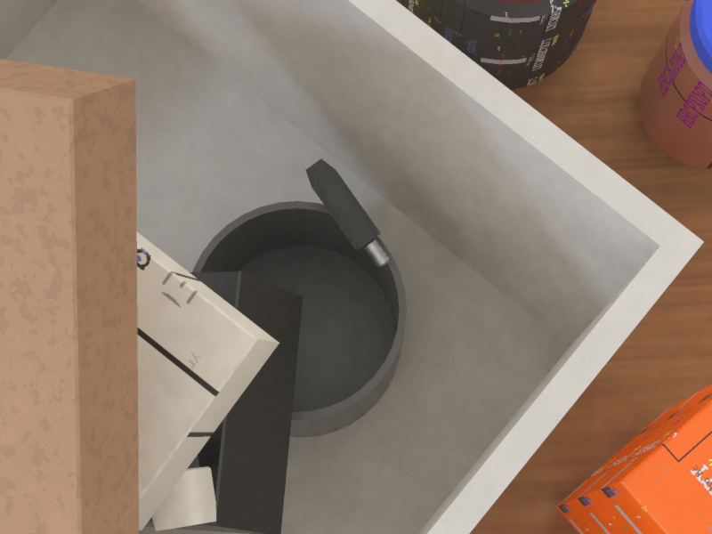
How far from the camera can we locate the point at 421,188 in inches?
26.00

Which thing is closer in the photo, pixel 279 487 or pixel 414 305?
pixel 279 487

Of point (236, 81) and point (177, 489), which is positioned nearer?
point (177, 489)

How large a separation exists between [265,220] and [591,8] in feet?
0.54

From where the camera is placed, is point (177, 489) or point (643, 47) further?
point (643, 47)

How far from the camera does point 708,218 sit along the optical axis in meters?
0.73

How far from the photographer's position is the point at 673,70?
25.99 inches

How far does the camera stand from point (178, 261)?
0.72 m

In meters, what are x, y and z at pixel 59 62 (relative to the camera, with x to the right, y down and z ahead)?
(-0.135, -0.093, 0.739)

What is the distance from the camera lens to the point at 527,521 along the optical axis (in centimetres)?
70.2

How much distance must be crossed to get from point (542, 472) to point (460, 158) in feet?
0.61

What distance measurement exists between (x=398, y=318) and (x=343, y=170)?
0.347 feet

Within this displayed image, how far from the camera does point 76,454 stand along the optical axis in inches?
17.60

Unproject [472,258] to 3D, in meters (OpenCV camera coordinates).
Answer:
(0.050, -0.004, 0.703)

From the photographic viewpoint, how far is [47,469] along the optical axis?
453mm

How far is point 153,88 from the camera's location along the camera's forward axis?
737 millimetres

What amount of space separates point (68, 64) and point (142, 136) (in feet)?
0.16
